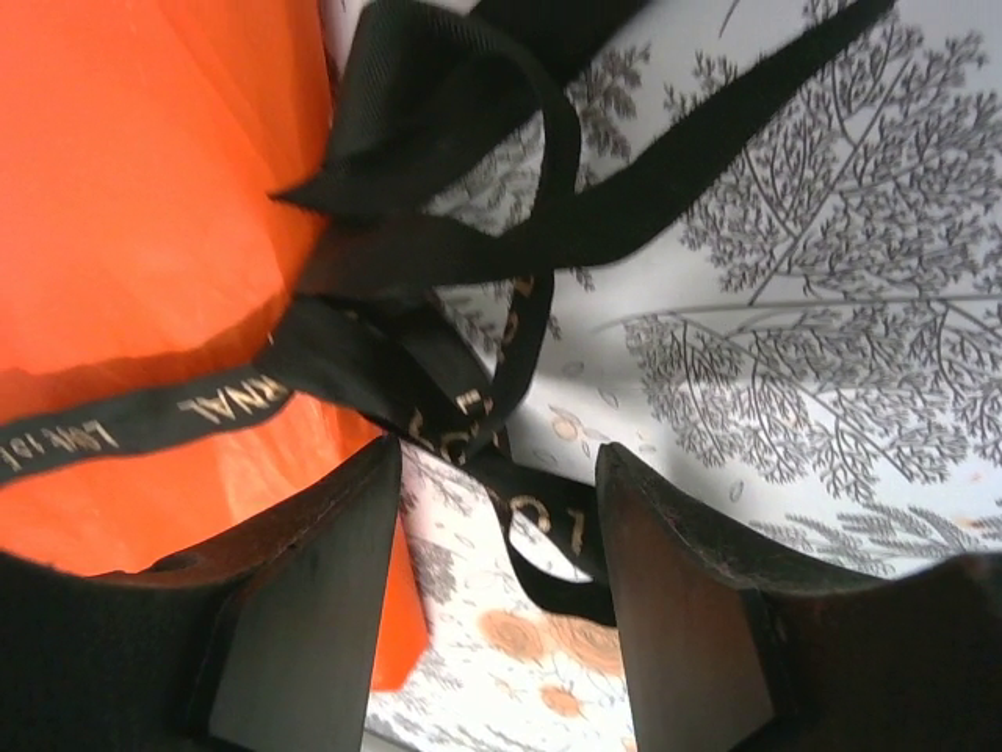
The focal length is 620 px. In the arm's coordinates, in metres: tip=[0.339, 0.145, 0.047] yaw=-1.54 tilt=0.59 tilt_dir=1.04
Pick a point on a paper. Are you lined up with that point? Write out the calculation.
Paper: at (141, 202)
Spot straight below the gripper: (556, 386)
Error right in the image: about -0.097 m
Error up in the image: about 0.050 m
Image right, in the arm's axes = (cos(yaw), sin(yaw)) = (cos(-1.54), sin(-1.54)) = (0.031, -1.000)
Image up, in the arm's axes = (-sin(yaw), cos(yaw)) = (1.000, 0.031)
Move = error right * image right + error up * image up = -0.097 * (0.031, -1.000) + 0.050 * (1.000, 0.031) = (0.047, 0.099) m
Target = tip + move = (0.339, 0.145) + (0.047, 0.099) = (0.386, 0.244) m
Length of the move = sqrt(0.047^2 + 0.099^2) = 0.110 m
Lined up (within 0.02 m)? 0.110 >= 0.02, so no
